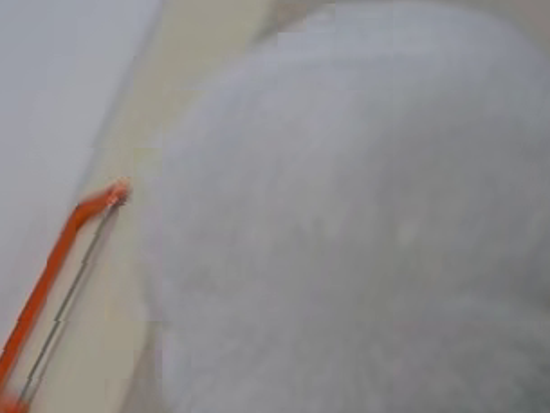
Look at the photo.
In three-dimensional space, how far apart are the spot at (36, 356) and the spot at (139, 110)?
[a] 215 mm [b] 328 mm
[a] 215 mm
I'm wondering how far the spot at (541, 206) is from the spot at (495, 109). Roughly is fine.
10 mm
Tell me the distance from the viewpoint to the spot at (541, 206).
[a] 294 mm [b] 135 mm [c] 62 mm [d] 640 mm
[c] 62 mm
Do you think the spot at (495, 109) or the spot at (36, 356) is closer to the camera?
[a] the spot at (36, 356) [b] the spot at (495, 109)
[b] the spot at (495, 109)
